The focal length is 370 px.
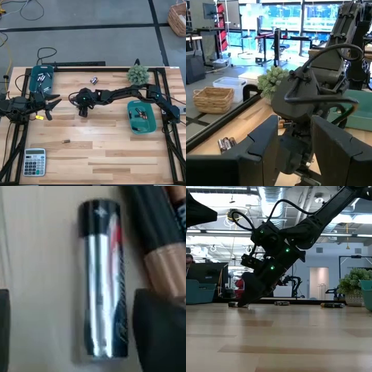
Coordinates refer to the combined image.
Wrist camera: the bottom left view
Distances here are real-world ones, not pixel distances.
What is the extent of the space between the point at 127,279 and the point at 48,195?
40mm

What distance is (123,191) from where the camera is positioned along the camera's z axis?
124 millimetres

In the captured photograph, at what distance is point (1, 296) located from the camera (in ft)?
0.314

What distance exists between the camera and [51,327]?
11.3cm

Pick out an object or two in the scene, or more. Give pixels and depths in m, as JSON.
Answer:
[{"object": "slim silver-and-black cylindrical battery", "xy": [103, 278], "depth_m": 0.109}]

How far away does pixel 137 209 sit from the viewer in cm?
11.9

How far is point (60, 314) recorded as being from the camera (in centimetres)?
11.5

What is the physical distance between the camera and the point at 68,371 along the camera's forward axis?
0.362ft

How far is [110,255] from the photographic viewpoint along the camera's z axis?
111 mm

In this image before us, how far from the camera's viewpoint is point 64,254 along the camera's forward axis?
0.121 meters

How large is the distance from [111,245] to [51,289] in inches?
0.93

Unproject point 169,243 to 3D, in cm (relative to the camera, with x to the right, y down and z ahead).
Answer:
(2.3, -1.1, 11.5)

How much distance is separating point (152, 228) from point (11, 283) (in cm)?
4.7

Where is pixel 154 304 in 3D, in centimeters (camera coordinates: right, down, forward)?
(1.5, 0.6, 9.5)

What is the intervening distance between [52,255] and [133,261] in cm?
2.7
